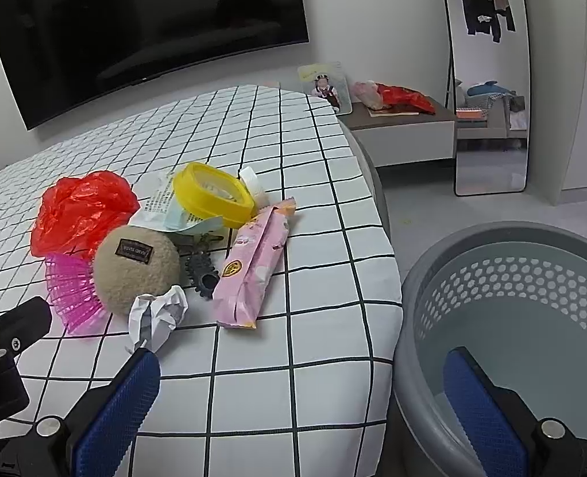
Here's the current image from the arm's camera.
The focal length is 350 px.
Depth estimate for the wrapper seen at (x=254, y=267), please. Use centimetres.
23.2 cm
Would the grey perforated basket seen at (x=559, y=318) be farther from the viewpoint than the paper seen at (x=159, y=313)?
yep
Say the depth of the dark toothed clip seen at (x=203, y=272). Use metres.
0.242 m
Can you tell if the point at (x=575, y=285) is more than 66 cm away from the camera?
nope
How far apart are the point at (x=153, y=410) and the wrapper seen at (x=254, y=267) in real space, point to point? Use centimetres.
11.3 cm
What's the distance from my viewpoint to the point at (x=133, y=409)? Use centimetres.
8.6 cm
